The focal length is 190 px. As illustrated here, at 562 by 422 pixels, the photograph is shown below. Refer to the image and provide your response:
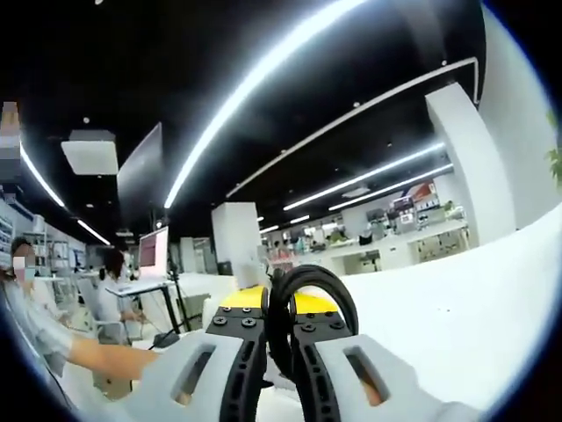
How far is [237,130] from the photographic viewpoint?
108.05 inches

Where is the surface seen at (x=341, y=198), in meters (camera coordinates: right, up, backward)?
(1.688, 0.328, -4.913)

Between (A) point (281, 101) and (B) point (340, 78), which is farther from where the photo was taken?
(A) point (281, 101)

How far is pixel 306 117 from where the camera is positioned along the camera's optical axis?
2.65m

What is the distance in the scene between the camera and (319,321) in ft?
0.24

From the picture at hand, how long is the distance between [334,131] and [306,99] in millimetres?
972

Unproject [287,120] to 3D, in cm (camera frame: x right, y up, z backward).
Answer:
(12.4, 141.2, -267.3)

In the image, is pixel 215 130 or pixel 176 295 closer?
pixel 176 295

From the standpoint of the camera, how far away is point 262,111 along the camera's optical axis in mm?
2435

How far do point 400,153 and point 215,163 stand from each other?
4243mm

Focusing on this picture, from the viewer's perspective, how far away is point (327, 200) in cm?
503.6

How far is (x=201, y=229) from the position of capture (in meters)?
5.33

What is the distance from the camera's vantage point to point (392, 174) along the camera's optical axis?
13.842ft

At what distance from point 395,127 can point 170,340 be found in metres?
4.11

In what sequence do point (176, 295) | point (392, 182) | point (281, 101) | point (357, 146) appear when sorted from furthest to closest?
point (392, 182), point (357, 146), point (281, 101), point (176, 295)

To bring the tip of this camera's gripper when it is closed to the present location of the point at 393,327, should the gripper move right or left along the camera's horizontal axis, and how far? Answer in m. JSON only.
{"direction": "right", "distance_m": 0.268}

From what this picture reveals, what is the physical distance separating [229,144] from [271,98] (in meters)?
1.20

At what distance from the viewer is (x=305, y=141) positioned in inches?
123.28

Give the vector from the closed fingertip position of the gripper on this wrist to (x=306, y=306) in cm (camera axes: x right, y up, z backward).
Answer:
(0.3, 0.7, 4.3)

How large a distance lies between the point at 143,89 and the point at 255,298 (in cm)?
260.4

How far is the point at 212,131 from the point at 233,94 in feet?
2.17

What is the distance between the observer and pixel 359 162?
13.371 ft

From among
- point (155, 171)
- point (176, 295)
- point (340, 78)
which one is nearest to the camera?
point (155, 171)

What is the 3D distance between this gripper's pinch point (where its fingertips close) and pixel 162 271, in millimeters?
792

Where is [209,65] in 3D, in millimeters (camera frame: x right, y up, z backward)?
(-771, 1589, -1473)

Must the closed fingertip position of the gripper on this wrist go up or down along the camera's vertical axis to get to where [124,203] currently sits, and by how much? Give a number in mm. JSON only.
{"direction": "up", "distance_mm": 96}
